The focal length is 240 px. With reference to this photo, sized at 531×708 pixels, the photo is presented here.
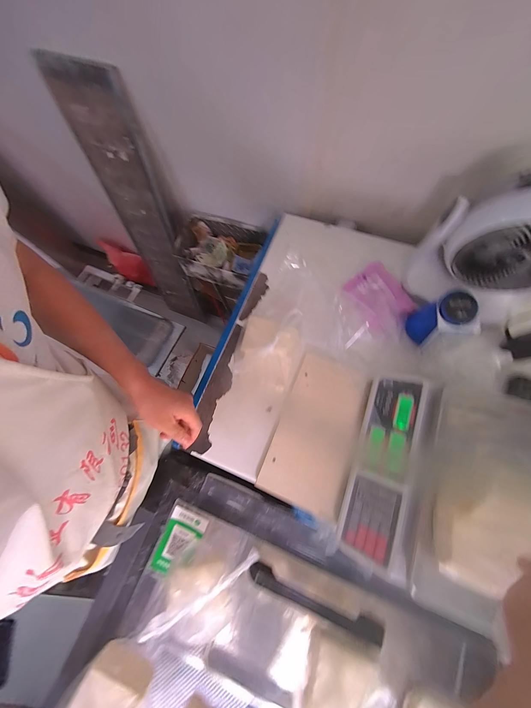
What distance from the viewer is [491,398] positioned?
0.427 metres

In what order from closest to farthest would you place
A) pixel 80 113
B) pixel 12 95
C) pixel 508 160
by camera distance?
pixel 508 160
pixel 80 113
pixel 12 95

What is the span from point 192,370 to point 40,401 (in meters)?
0.901

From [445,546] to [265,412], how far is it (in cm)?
34.5

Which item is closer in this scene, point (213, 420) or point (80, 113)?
point (213, 420)

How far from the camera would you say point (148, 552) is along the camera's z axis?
0.517 m

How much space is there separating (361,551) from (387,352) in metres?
0.386

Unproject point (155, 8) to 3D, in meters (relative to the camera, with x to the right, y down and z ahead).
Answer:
(-0.211, -0.662, 0.464)

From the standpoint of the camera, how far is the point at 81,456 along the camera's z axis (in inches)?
10.50

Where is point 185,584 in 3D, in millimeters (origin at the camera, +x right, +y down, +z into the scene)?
(-144, 414, 435)

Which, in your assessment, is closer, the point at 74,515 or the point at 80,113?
the point at 74,515

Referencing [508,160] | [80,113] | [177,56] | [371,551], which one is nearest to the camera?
[371,551]

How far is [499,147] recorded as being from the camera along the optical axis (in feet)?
1.475

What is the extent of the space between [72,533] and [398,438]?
1.597 ft

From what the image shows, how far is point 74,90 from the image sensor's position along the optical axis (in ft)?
2.138

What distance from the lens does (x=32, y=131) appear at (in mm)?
904

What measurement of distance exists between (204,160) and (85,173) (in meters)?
0.648

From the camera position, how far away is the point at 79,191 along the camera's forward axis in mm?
1095

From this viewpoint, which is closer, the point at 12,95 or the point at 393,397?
the point at 393,397

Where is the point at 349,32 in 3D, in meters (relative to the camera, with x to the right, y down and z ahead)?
(0.098, -0.378, 0.285)

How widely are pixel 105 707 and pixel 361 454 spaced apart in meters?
0.612

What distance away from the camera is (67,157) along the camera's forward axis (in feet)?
3.165

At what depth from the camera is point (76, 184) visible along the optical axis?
3.487 feet
